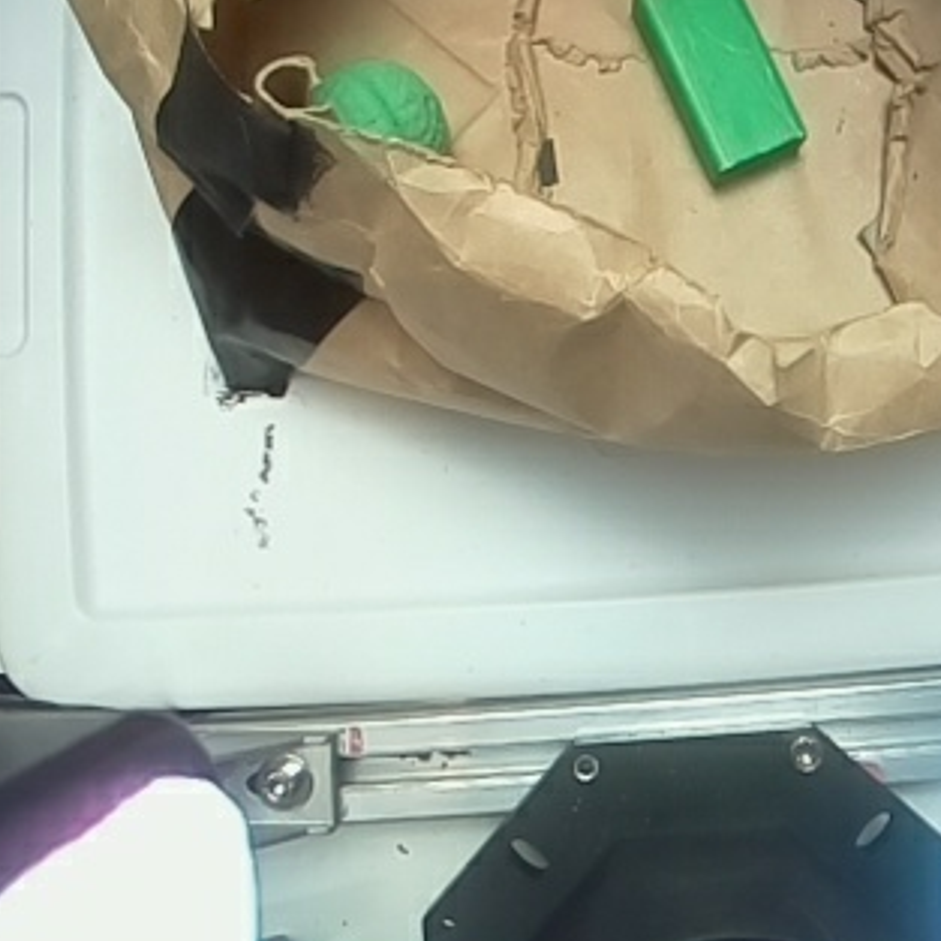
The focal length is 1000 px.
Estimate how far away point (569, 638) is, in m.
0.288
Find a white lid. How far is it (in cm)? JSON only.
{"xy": [656, 542], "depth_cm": 29.0}
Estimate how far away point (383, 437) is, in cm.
29.4
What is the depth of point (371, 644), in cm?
28.9
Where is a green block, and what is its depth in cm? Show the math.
Pixel: (720, 67)
Edge pixels: (667, 93), (768, 45)
Apparent size = sqrt((768 - 667)^2 + (93 - 45)^2) = 112 px
Real size ≈ 3.3 cm
Distance = focal length * real size / apparent size = 1000 * 3.3 / 112 = 29.5 cm
